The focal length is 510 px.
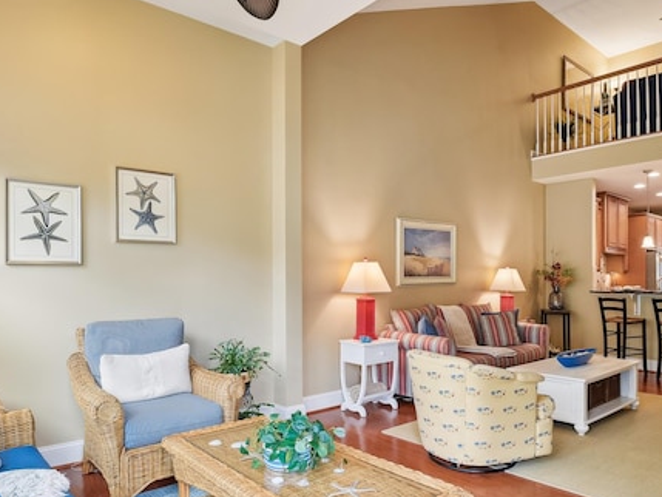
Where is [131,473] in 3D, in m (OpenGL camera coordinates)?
(-1.07, -1.21, -2.67)

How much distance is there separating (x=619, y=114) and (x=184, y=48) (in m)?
5.62

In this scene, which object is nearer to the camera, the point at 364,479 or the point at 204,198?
the point at 364,479

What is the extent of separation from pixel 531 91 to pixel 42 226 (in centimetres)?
679

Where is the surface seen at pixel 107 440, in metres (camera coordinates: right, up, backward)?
(-1.19, -1.02, -2.66)

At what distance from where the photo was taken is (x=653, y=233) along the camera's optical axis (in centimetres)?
945

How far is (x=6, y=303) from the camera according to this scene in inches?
126

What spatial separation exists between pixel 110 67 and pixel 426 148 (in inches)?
138

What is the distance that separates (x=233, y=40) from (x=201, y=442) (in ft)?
10.9

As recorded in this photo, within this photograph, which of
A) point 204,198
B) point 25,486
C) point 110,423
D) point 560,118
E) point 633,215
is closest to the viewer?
point 25,486

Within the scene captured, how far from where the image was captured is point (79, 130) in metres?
3.55

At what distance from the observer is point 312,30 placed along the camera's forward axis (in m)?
4.26

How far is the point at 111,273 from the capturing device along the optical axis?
11.9 ft

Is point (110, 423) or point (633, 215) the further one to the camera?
point (633, 215)

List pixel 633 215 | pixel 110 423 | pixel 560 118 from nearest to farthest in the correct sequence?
pixel 110 423 < pixel 560 118 < pixel 633 215

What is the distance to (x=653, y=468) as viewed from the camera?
3229mm

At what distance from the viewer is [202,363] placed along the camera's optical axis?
13.4 ft

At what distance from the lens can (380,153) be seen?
5.47m

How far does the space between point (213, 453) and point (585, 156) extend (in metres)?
6.46

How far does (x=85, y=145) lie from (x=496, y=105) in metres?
5.31

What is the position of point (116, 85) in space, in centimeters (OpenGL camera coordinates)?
(-153, 115, -373)

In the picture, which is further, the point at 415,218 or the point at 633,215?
the point at 633,215

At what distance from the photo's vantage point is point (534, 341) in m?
5.84
